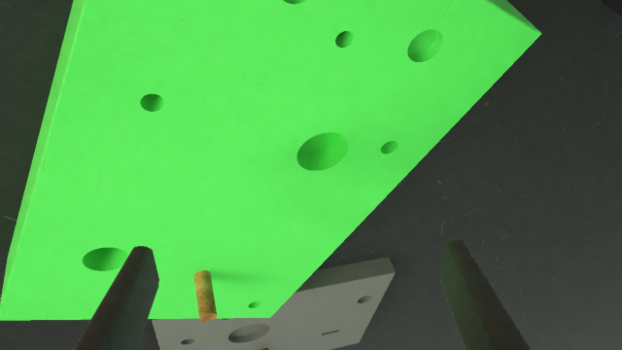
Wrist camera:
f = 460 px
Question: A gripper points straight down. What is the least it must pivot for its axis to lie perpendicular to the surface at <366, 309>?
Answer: 0°.

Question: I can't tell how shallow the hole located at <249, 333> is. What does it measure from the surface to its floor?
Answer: 5mm.

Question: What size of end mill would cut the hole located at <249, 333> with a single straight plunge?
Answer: 30mm.

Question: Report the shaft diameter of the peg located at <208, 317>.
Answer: 8mm.

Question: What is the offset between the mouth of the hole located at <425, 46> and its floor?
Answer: 5mm.

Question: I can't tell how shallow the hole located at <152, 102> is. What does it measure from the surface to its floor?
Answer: 6mm.

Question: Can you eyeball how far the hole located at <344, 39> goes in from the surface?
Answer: 6mm.

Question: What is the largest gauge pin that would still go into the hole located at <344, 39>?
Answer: 6mm.

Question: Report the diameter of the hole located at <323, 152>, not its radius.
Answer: 21mm.

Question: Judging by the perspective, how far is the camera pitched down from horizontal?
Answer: 38°.

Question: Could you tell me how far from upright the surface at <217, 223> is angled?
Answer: 90°.

